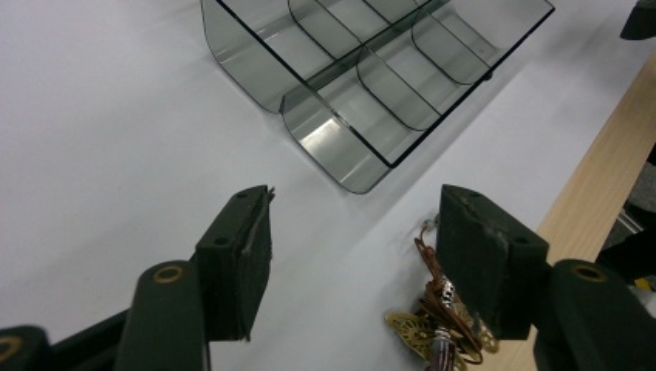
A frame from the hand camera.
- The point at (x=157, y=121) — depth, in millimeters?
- 167 mm
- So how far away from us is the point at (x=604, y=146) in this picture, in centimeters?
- 27.7 cm
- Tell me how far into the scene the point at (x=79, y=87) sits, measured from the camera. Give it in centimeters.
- 16.4 cm
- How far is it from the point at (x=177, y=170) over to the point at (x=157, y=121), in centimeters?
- 2.9 cm
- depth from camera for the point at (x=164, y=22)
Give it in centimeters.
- 19.1 cm
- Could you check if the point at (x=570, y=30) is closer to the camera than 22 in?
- yes
